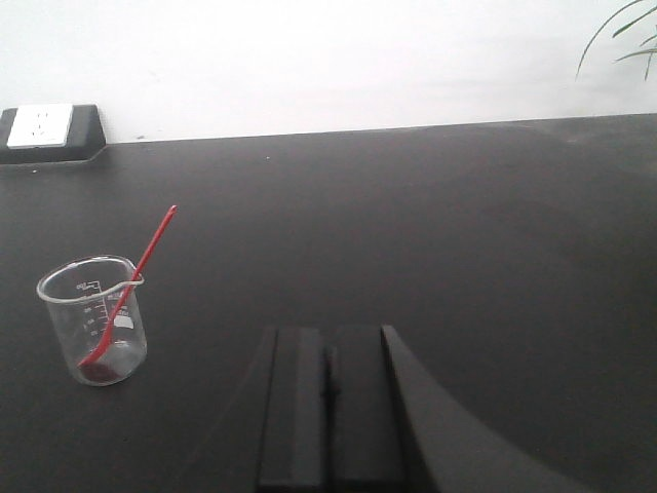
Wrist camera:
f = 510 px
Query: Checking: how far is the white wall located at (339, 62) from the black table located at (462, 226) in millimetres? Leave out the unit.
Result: 431
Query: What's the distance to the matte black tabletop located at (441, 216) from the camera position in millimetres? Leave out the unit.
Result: 577
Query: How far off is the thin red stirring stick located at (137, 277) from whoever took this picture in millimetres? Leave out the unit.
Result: 355
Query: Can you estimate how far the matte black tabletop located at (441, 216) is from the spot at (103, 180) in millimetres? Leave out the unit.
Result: 466
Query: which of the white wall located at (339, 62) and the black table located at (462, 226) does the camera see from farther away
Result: white wall
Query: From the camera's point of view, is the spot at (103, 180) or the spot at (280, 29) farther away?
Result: spot at (280, 29)
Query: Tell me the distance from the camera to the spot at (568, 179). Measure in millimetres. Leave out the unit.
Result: 674
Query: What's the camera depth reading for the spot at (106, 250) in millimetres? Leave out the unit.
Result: 525
